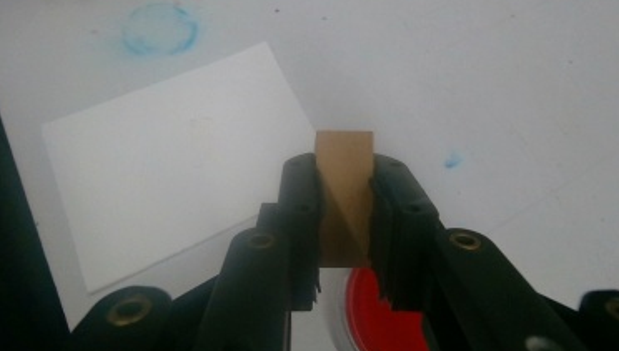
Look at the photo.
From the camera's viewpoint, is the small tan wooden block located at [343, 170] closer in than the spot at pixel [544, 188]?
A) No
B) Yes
B)
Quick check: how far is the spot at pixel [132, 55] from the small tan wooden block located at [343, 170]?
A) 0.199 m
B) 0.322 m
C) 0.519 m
A)
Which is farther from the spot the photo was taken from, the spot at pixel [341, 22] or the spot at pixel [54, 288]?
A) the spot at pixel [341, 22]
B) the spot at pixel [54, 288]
A)
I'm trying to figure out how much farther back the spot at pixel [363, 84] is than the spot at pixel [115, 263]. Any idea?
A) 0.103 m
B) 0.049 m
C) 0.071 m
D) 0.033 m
B)
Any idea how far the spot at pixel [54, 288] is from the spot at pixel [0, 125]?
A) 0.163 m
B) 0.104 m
B)
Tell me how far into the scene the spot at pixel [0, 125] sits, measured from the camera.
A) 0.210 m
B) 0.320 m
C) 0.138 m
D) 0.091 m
A)
